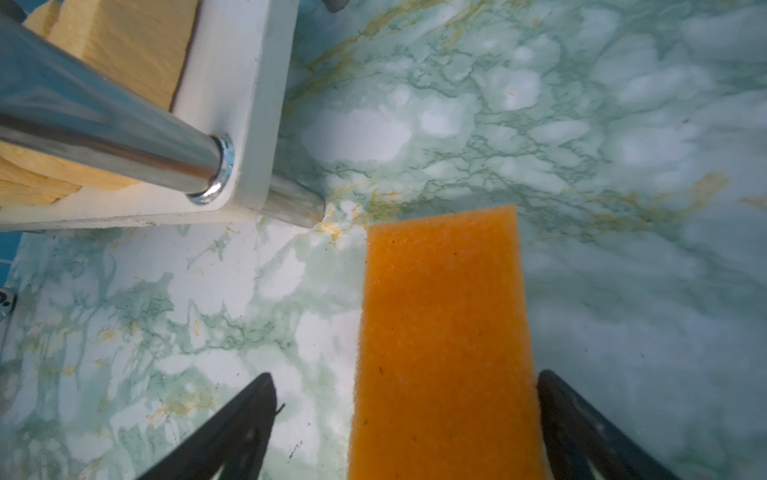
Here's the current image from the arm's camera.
(1) Euclidean distance, fingertips → the grainy orange sponge? Roughly is fine.
Solution: ~16mm
